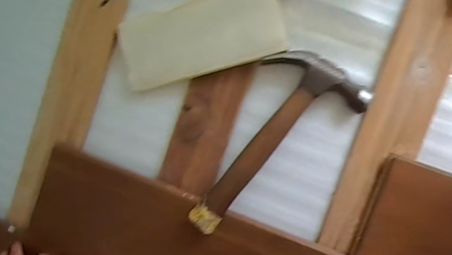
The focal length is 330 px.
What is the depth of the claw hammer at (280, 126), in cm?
45.1
